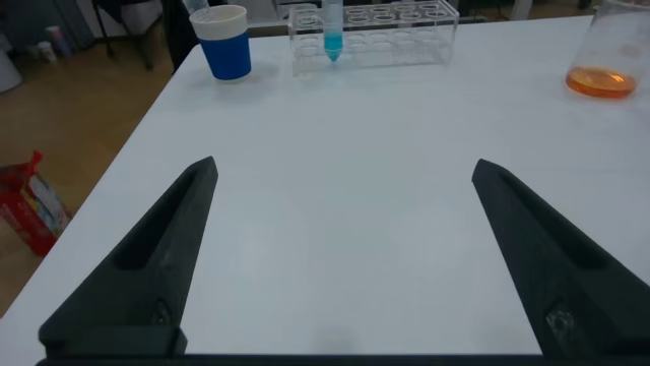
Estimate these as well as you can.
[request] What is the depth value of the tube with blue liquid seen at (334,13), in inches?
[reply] 17.7
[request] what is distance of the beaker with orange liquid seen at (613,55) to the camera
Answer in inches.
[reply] 14.4
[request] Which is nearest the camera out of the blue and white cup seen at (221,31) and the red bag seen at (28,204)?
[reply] blue and white cup
